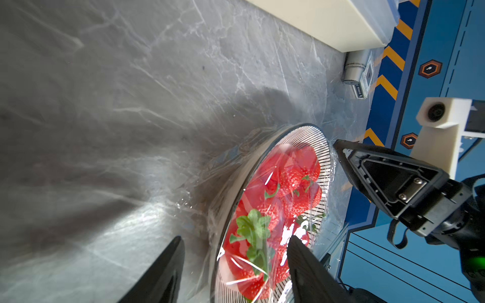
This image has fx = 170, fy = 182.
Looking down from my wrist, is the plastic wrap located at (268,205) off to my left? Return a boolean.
false
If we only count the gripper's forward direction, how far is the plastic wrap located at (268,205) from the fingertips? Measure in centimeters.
The plastic wrap located at (268,205): 3.9 cm.
